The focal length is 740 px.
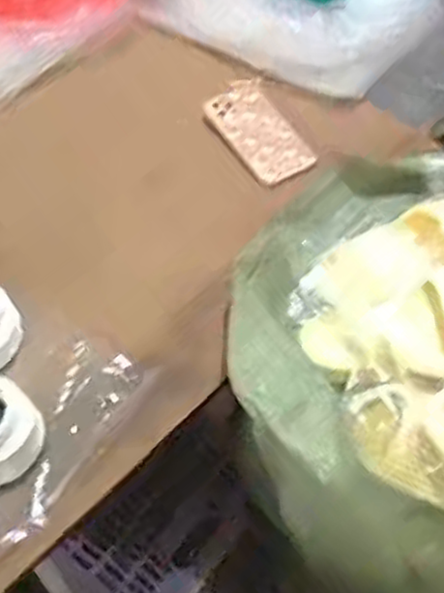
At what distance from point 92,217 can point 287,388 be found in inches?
15.50

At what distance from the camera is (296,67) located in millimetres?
936

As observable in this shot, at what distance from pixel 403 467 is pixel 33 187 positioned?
589 mm

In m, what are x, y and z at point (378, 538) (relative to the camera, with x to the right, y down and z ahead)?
(0.131, 0.202, 0.619)

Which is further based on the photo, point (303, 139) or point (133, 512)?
point (133, 512)

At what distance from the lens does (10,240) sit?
92.9 centimetres

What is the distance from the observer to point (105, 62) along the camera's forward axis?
3.316 ft

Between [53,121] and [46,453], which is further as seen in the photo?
[53,121]

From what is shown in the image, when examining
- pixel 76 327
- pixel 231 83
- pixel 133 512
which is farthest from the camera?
pixel 133 512

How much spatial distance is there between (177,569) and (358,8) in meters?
0.903

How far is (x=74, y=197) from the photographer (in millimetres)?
947

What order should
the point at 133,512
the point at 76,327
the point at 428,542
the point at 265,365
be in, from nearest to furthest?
the point at 428,542 < the point at 265,365 < the point at 76,327 < the point at 133,512

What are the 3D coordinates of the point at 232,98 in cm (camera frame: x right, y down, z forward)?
(1.4, -25.1, 93.2)

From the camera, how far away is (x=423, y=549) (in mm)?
589

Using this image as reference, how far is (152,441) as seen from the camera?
0.732m

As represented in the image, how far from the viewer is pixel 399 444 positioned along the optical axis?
635 millimetres

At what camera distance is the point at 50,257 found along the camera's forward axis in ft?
2.975

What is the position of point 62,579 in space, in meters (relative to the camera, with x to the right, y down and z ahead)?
(-0.249, 0.442, 1.177)

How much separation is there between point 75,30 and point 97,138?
161 millimetres

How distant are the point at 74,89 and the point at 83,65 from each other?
0.035 meters

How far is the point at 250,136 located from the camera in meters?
0.904

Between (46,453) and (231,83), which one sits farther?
(231,83)

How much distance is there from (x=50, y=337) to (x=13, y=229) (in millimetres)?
165
